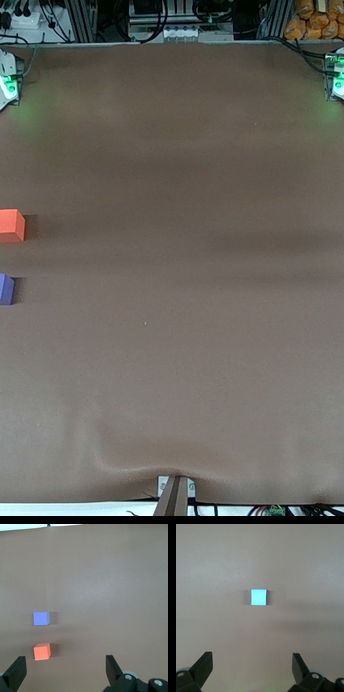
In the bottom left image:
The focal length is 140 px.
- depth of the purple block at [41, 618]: 600 millimetres
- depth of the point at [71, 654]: 672 millimetres
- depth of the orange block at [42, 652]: 606 millimetres
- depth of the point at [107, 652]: 681 millimetres
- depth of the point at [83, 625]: 671 millimetres
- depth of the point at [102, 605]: 674 millimetres
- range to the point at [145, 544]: 676 millimetres
